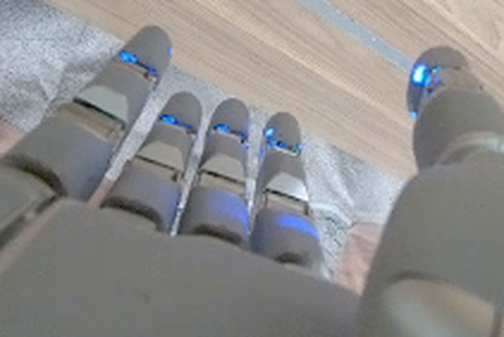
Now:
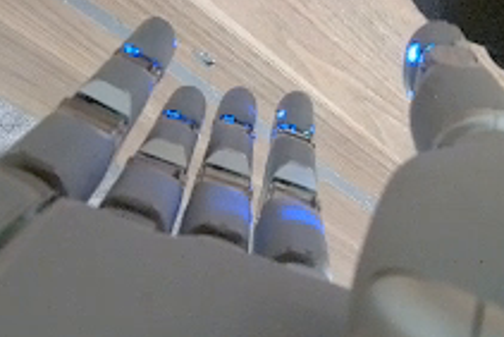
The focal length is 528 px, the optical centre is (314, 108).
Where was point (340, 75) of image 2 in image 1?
out of view
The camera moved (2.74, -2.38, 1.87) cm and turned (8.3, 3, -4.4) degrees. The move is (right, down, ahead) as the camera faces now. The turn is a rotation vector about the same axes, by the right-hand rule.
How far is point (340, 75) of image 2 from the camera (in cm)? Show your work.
In image 1: out of view, so can't triangulate
Estimated depth ≈ 28.8 cm
